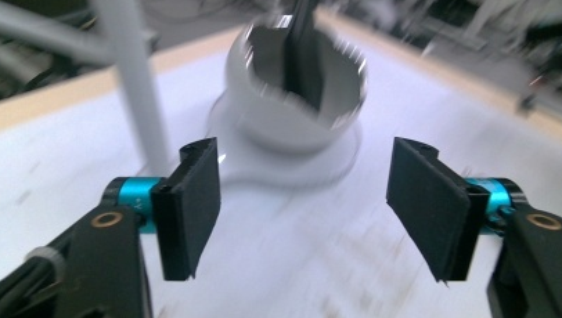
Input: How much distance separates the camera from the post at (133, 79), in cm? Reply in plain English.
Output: The camera sees the post at (133, 79) at a depth of 17.1 centimeters.
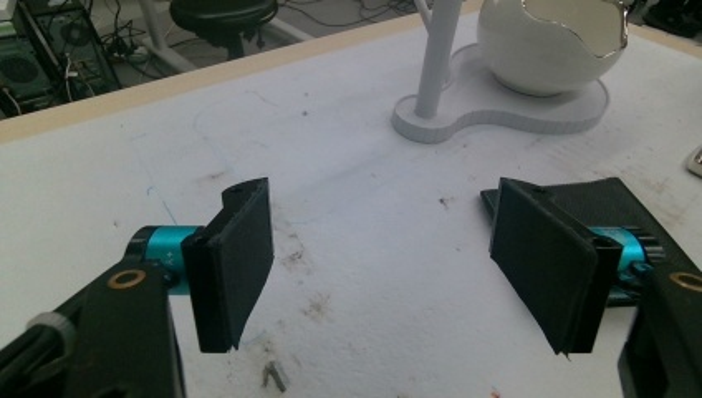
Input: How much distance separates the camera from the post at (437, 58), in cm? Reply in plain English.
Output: The camera sees the post at (437, 58) at a depth of 28.8 centimeters.
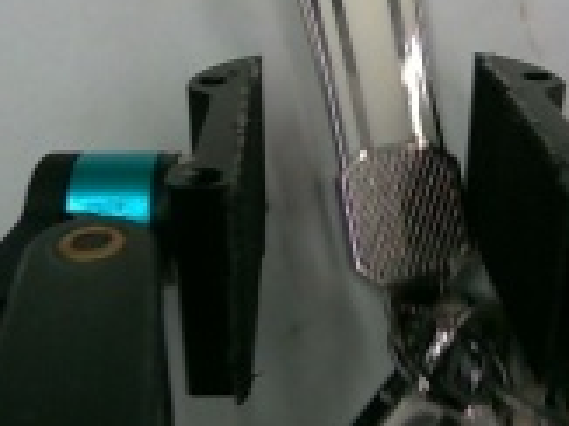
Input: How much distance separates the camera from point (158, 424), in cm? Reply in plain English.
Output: The camera sees point (158, 424) at a depth of 5.4 centimeters.
